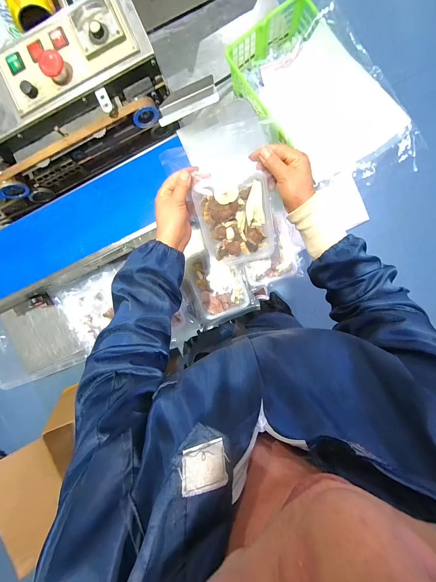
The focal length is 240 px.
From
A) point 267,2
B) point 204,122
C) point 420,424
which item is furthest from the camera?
point 267,2

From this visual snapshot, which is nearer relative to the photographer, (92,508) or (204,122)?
(92,508)

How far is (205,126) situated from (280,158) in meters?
0.212

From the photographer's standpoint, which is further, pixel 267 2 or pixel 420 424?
pixel 267 2

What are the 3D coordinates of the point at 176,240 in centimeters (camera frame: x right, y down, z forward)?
(-6.7, -8.1, 37.8)

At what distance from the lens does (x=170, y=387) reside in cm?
28.1

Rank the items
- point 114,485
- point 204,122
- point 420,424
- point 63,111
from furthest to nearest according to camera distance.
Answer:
point 204,122 > point 63,111 > point 114,485 > point 420,424

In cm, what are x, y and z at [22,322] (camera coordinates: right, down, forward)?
(-58.0, 9.4, 69.7)

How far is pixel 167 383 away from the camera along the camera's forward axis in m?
0.289

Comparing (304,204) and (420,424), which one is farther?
(304,204)

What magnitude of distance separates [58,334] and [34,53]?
2.086 ft

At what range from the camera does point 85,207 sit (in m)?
0.518

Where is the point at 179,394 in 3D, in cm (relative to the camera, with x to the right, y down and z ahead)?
(-4.3, 11.4, 26.0)

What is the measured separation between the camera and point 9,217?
561 mm

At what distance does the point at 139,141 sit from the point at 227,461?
57.4 cm

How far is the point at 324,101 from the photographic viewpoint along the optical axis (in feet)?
1.871

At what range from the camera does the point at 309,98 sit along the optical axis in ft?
1.909

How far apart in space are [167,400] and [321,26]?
786 mm

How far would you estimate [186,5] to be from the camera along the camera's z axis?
59.6 cm

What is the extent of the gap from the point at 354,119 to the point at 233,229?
1.414 ft

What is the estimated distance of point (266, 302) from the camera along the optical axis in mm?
1098

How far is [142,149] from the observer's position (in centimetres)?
51.2

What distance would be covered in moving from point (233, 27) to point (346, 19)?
5.430 feet
